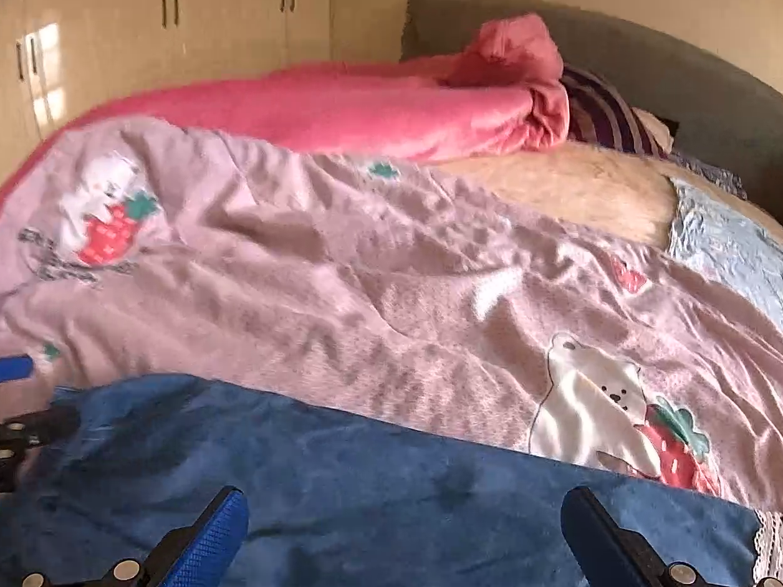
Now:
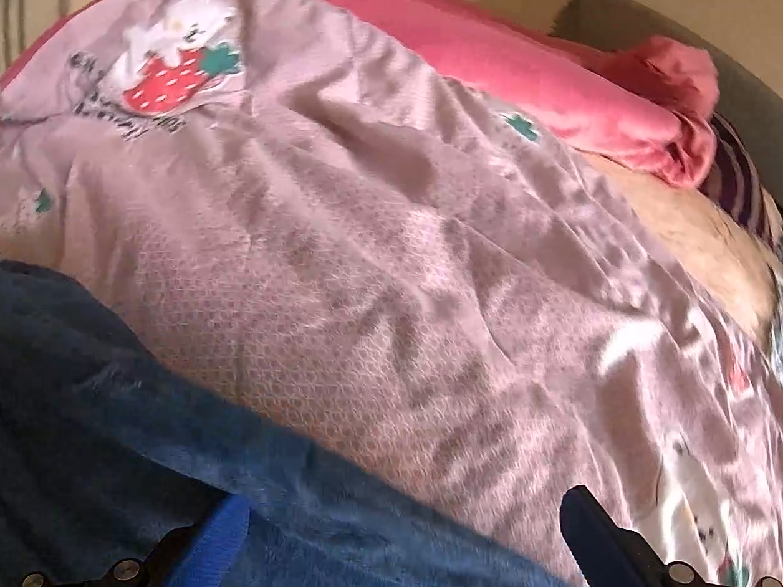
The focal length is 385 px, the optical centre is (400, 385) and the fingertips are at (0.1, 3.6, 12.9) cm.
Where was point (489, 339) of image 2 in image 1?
[389, 329]
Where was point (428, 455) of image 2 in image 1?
[367, 407]
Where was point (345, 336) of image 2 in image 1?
[295, 359]
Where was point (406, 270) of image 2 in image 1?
[322, 308]
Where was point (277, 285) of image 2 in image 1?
[245, 346]
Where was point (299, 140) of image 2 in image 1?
[224, 250]
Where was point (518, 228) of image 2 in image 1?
[393, 250]
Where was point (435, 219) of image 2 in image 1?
[332, 269]
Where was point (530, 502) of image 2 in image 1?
[444, 411]
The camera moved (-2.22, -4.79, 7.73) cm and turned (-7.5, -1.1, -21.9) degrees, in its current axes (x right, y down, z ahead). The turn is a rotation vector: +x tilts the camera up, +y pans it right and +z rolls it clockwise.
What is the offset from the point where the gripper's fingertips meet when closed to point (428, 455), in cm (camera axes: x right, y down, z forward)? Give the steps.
Same point in image 1: (367, 407)
Lens distortion: small
Without the rotation = (367, 407) rotated by (7.5, 1.1, 21.9) degrees = (378, 345)
Parallax in y = 345 - 455 = -110 px
Pixels from centre = 345 - 385 = -40 px
Depth = (focal length * move down - pixels from centre * move ahead) / parallax = (385 * (-4.79) - (-40) * 7.73) / (-110) = (-1844.15 - (-309.2)) / (-110) = -1534.95 / (-110) = 14.0 cm
Right of the camera = (x - centre x) * depth / focal length = (428 - 400) * 14.0 / 385 = 1.0 cm
Down from the camera = (y - centre y) * depth / focal length = (455 - 385) * 14.0 / 385 = 2.5 cm
Offset = (right, down, depth) - fingertips = (1.0, 2.5, 14.0) - (0.1, 3.6, 12.9) = (0.9, -1.1, 1.1) cm
Between the fingers? maybe
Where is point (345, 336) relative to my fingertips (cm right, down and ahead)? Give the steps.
Same point in image 1: (295, 359)
Lens distortion: small
Without the rotation = (295, 359) rotated by (7.5, 1.1, 21.9) degrees = (328, 272)
Parallax in y = 272 - 336 = -64 px
Pixels from centre = 272 - 385 = -113 px
Depth = (focal length * move down - pixels from centre * move ahead) / parallax = (385 * (-4.79) - (-113) * 7.73) / (-64) = (-1844.15 - (-873.49)) / (-64) = -970.66 / (-64) = 15.2 cm
Right of the camera = (x - centre x) * depth / focal length = (345 - 400) * 15.2 / 385 = -2.2 cm
Down from the camera = (y - centre y) * depth / focal length = (336 - 385) * 15.2 / 385 = -1.9 cm
Offset = (right, down, depth) - fingertips = (-2.2, -1.9, 15.2) - (0.1, 3.6, 12.9) = (-2.3, -5.5, 2.3) cm
Between the fingers? no
